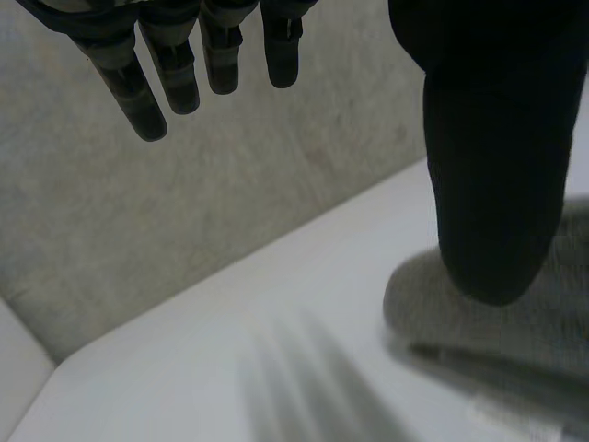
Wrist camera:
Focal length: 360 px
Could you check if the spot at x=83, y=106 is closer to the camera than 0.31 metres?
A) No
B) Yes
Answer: A) No
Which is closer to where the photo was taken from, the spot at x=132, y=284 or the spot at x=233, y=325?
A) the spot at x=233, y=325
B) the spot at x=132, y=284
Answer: A) the spot at x=233, y=325
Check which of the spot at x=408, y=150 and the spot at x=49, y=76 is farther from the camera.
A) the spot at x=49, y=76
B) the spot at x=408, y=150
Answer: B) the spot at x=408, y=150
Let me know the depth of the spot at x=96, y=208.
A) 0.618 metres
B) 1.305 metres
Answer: A) 0.618 metres
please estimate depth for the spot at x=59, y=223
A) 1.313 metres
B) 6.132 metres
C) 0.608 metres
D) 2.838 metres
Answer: C) 0.608 metres
